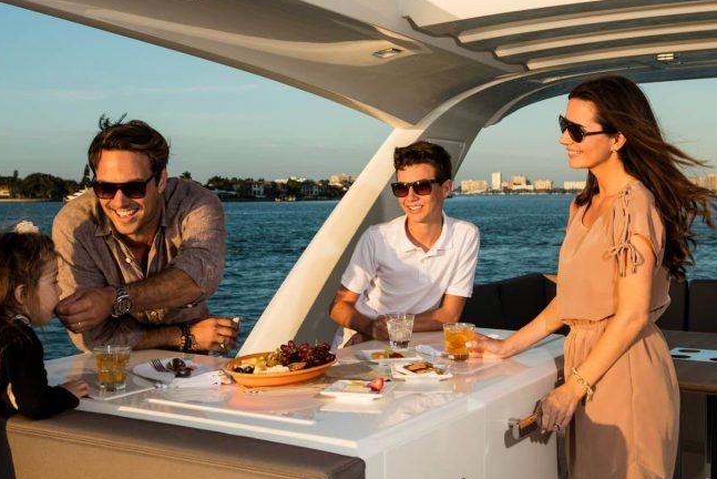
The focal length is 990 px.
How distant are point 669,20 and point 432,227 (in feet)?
5.02

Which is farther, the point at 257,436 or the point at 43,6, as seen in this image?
the point at 43,6

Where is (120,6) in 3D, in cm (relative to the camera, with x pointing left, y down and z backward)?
(82, -81, -346)

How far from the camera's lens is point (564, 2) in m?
3.86

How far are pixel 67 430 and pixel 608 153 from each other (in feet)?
5.23

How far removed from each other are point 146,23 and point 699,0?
2168 mm

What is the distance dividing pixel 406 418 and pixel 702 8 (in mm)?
2572

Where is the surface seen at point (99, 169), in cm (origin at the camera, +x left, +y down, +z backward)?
(79, -22, -308)

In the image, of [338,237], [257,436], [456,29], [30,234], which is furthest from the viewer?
[338,237]

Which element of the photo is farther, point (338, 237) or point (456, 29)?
point (338, 237)

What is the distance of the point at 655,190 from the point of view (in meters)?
2.75

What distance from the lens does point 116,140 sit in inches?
119

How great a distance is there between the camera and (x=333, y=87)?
4.95 metres

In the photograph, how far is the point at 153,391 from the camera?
2607 millimetres

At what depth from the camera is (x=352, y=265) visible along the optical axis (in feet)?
13.0

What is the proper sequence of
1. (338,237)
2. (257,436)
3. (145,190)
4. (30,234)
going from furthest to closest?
1. (338,237)
2. (145,190)
3. (30,234)
4. (257,436)

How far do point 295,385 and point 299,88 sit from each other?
2551mm

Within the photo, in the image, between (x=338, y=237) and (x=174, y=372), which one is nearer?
(x=174, y=372)

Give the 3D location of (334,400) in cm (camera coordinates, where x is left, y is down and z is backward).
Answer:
(6, 39, -243)

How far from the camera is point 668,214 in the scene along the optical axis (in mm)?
2738

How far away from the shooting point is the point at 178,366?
2.80 meters

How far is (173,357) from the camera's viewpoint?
303 cm

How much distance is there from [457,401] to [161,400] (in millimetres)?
727
